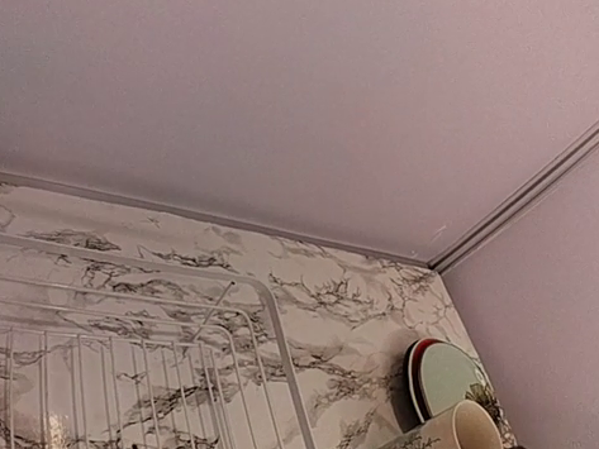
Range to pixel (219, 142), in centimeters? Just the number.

49.3

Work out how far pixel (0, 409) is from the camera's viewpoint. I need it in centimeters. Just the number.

25.9

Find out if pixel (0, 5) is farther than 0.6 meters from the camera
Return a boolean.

false

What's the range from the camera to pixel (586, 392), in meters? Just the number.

0.613

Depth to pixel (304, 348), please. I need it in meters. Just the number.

0.511

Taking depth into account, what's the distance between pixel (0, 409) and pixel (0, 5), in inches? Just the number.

13.3

